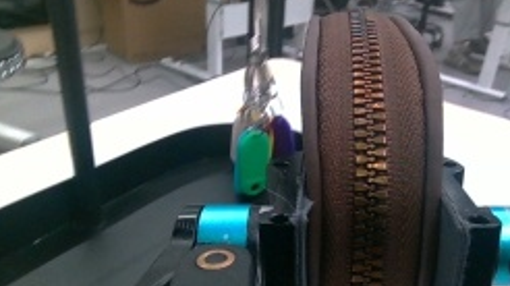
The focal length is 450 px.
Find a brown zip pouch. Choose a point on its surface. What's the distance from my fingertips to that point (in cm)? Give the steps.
Where the fingertips would meet: at (359, 216), depth ≈ 11.4 cm
Brown zip pouch: at (372, 77), depth ≈ 8.7 cm
Ahead = object depth - fingertip depth = 8.7 - 11.4 = -2.7 cm
Right of the fingertips ≈ 0.0 cm
Down from the fingertips ≈ -2.8 cm
Straight-line distance = sqrt(ahead^2 + right^2 + down^2) = sqrt((-2.7)^2 + 0.0^2 + (-2.8)^2) = 3.9 cm
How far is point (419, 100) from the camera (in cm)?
8.7
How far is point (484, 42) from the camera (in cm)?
309.6
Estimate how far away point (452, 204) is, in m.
0.086
